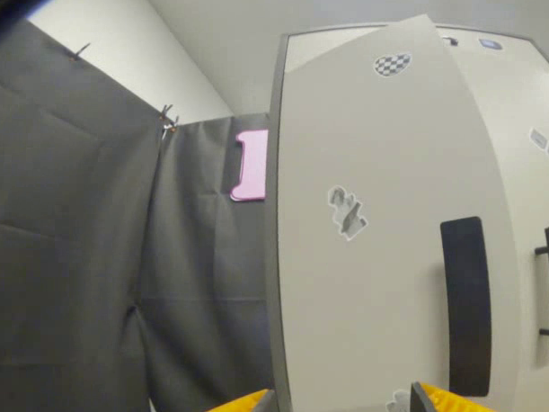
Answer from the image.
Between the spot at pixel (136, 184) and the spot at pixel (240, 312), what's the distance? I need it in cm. 66.6cm.
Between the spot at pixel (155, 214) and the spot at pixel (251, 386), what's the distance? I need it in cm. 75.3cm.
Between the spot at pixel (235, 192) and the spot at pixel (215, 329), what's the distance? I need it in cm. 52.3cm.
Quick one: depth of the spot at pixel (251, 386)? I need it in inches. 28.6in.
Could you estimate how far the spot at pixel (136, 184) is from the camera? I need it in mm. 1028mm.
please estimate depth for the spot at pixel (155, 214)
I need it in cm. 103.1cm.
